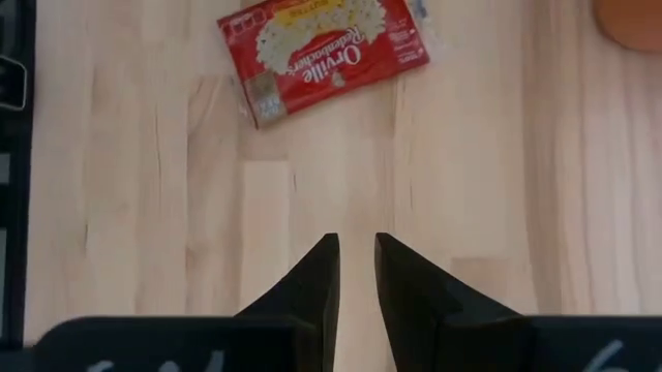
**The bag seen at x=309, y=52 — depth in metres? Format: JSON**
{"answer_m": 0.291}

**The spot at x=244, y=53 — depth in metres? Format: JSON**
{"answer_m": 0.291}

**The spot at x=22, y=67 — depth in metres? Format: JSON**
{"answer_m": 0.293}

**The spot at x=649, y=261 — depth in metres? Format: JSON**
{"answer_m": 0.278}

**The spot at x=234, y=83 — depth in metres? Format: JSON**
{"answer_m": 0.297}

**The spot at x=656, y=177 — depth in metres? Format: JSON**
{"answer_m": 0.281}

